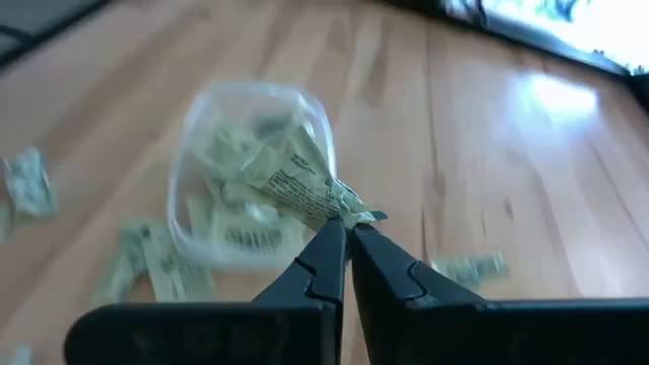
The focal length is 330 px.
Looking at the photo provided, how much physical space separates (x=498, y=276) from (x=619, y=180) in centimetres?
24.3

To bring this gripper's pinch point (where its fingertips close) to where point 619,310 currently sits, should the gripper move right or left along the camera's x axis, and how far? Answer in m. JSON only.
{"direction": "right", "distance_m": 0.022}

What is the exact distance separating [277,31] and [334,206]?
1.167 ft

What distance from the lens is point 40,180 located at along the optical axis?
0.207m

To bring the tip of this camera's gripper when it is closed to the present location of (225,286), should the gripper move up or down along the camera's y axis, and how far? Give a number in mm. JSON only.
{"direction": "down", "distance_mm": 45}

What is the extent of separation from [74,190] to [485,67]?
507 mm

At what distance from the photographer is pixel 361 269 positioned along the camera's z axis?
0.287 feet

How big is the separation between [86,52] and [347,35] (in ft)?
0.980

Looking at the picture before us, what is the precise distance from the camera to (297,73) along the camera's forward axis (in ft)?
1.183

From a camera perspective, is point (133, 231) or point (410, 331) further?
point (133, 231)

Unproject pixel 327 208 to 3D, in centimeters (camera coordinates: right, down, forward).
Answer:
(0.2, 0.9, 11.6)

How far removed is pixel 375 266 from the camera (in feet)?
0.248

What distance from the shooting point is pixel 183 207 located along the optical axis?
200 mm

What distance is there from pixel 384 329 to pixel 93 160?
24.5cm

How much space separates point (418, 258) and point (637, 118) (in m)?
0.484

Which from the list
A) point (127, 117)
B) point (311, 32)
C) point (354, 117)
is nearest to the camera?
point (127, 117)

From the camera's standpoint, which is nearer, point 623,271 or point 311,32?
point 623,271

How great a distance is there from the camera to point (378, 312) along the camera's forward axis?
7.5 centimetres

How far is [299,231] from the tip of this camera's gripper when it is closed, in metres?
0.099

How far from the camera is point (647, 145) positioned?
437mm

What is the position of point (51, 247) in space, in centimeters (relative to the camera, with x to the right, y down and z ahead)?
(-15.8, 3.9, 19.1)

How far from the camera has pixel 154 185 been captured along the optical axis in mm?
233

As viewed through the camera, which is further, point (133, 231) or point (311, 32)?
point (311, 32)

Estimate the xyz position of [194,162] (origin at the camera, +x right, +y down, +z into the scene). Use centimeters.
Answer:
(-8.2, -1.2, 21.2)

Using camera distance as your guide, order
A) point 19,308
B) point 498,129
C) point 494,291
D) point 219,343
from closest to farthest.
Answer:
point 219,343 → point 19,308 → point 494,291 → point 498,129

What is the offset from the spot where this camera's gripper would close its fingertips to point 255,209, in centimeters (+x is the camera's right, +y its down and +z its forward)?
(-5.2, -0.2, 9.3)

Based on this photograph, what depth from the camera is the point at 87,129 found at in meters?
0.250
